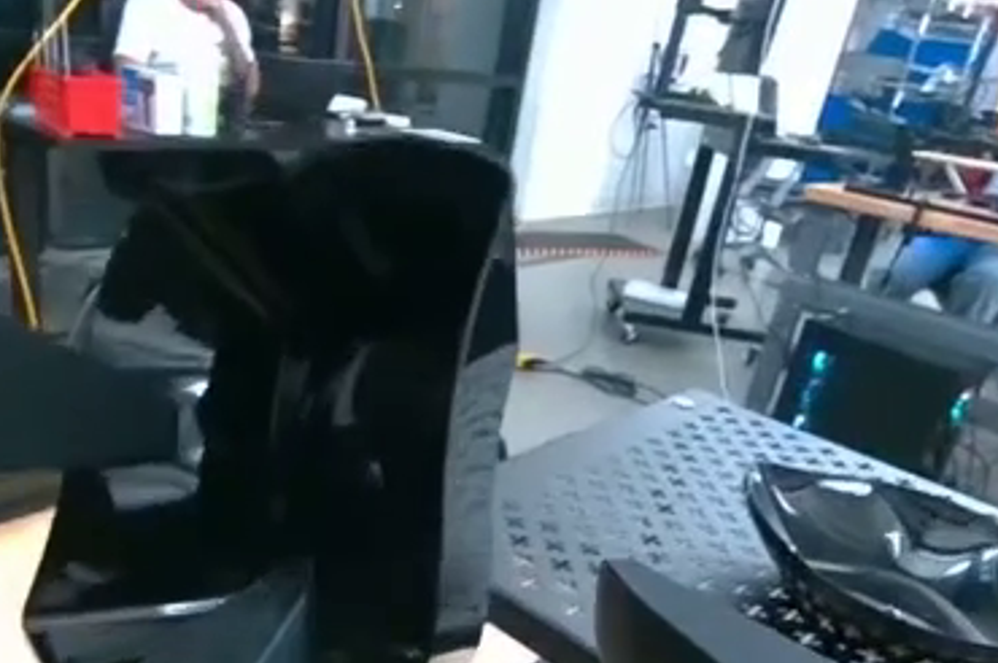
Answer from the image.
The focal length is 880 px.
- the curved glossy dish at column 899, row 561 approach depth from the jaw tips: 12.4 centimeters
- the curved glossy dish at column 899, row 561 left-right offset from the fingertips: 13.2 centimeters to the right
